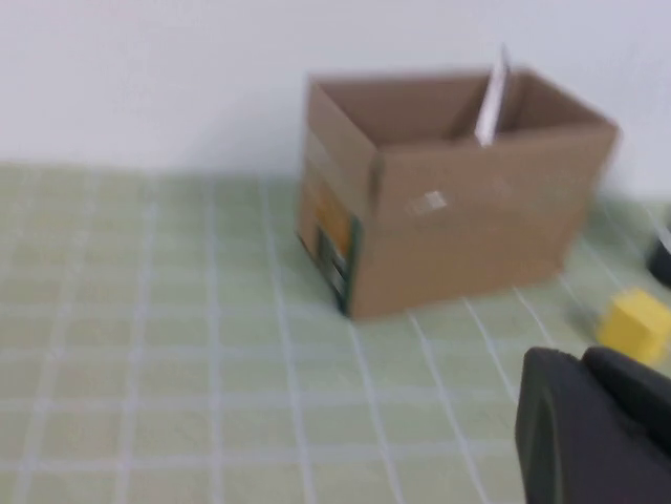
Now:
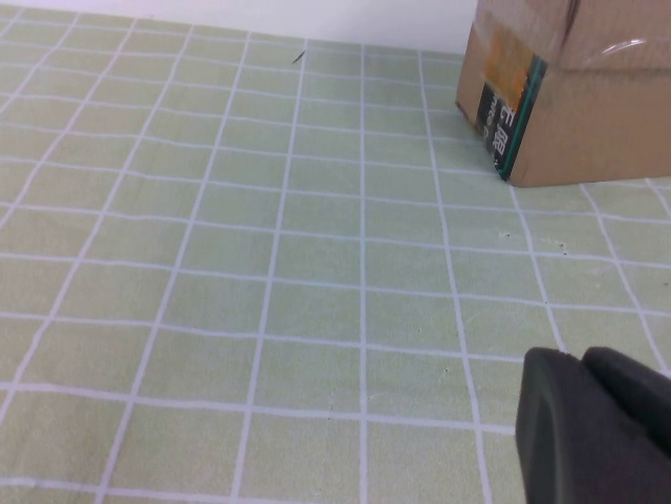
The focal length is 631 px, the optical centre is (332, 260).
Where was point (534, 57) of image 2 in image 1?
[352, 214]
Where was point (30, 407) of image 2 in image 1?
out of view
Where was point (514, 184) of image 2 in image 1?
[352, 319]
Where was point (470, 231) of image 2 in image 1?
[315, 377]
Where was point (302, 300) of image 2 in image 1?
[155, 483]
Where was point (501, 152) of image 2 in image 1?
[340, 292]
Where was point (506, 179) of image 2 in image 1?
[346, 315]
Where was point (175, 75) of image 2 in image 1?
[16, 225]
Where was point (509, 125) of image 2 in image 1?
[342, 269]
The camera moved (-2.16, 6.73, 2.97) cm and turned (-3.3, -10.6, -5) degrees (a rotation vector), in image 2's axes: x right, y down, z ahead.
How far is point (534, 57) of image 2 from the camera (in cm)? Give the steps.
Same point in image 1: (352, 214)
Lens distortion: small
Corrected for the turn = (352, 214) rotated by (3.3, 10.6, 5) degrees = (477, 183)
Disparity in y = 183 − 57 = 126 px
Pixels from centre = 183 − 260 = -77 px
Depth = (focal length × move down − pixels from centre × move ahead) / disparity = (631 × 6.73 − (-77) × 2.97) / 126 = (4246.63 − (-228.69)) / 126 = 4475.32 / 126 = 35.5 cm
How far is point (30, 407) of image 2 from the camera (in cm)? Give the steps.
Same point in image 1: out of view, so can't triangulate
Depth by eye ≈ 25.3 cm
